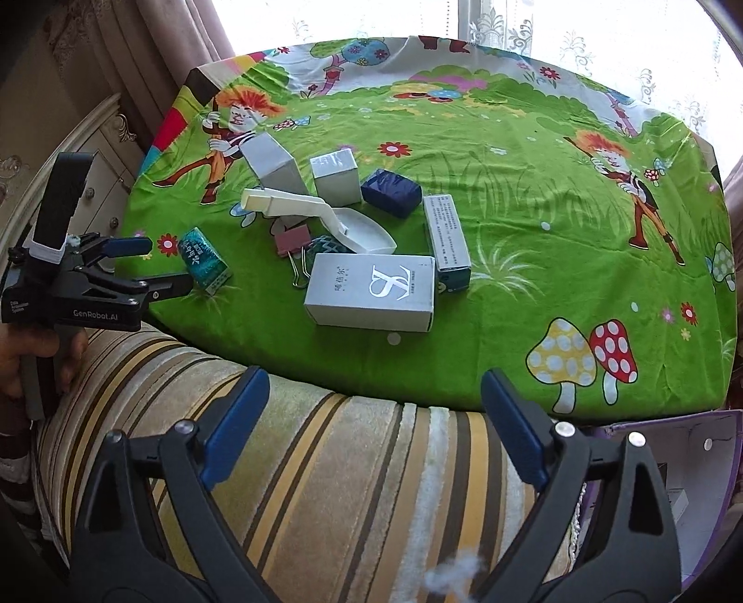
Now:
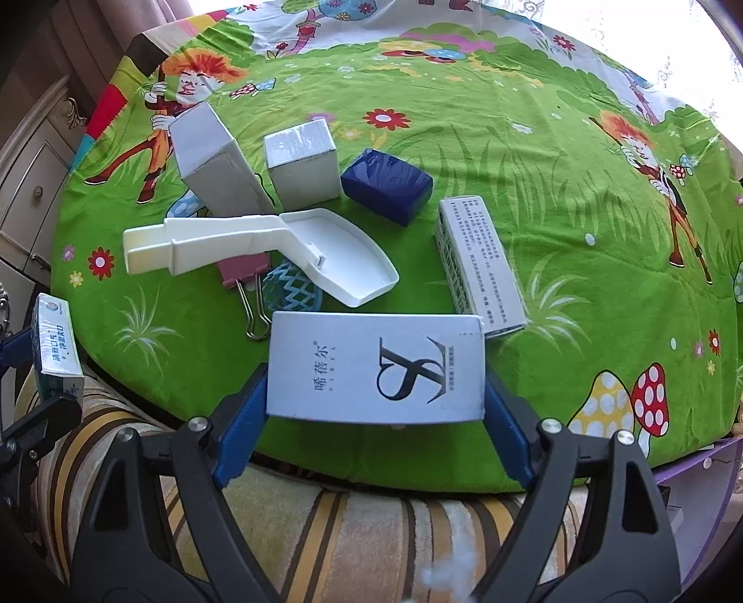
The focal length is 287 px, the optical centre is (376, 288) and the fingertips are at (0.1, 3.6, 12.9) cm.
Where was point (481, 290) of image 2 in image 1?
[441, 245]
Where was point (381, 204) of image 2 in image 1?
[387, 205]
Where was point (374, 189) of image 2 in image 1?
[383, 194]
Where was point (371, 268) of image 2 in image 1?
[378, 240]
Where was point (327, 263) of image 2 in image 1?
[350, 233]
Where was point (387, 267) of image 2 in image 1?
[389, 241]
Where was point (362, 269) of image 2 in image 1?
[372, 239]
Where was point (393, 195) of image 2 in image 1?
[395, 198]
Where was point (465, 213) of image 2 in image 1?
[438, 204]
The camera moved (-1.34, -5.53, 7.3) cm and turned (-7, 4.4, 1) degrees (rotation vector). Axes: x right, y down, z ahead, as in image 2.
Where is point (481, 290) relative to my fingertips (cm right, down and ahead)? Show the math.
Same point in image 1: (441, 245)
Lens distortion: small
Without the rotation = (441, 245) rotated by (7, -4.4, -1) degrees = (418, 208)
Shift in y = 208 − 290 = -82 px
Pixels from centre = 208 − 288 = -80 px
Depth = (focal length × move down − pixels from centre × move ahead) ÷ shift = (287 × (-5.53) − (-80) × 7.3) ÷ (-82) = (-1587.11 − (-584)) ÷ (-82) = -1003.11 ÷ (-82) = 12.2 cm
Right of the camera ≈ 4.7 cm
Down from the camera ≈ 0.1 cm
From the fingertips = (right, down, depth) − fingertips = (4.7, 0.1, 12.2) − (0.1, 3.6, 12.9) = (4.6, -3.5, -0.7) cm
Between the fingers? no
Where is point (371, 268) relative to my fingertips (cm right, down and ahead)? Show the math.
Same point in image 1: (378, 240)
Lens distortion: small
Without the rotation = (378, 240) rotated by (7, -4.4, -1) degrees = (354, 203)
Shift in y = 203 − 268 = -65 px
Pixels from centre = 203 − 288 = -85 px
Depth = (focal length × move down − pixels from centre × move ahead) ÷ shift = (287 × (-5.53) − (-85) × 7.3) ÷ (-65) = (-1587.11 − (-620.5)) ÷ (-65) = -966.61 ÷ (-65) = 14.9 cm
Right of the camera = (x − centre x) × depth ÷ focal length = (371 − 376) × 14.9 ÷ 287 = -0.3 cm
Down from the camera = (y − centre y) × depth ÷ focal length = (268 − 288) × 14.9 ÷ 287 = -1.0 cm
From the fingertips = (right, down, depth) − fingertips = (-0.3, -1.0, 14.9) − (0.1, 3.6, 12.9) = (-0.4, -4.6, 2.0) cm
Between the fingers? no
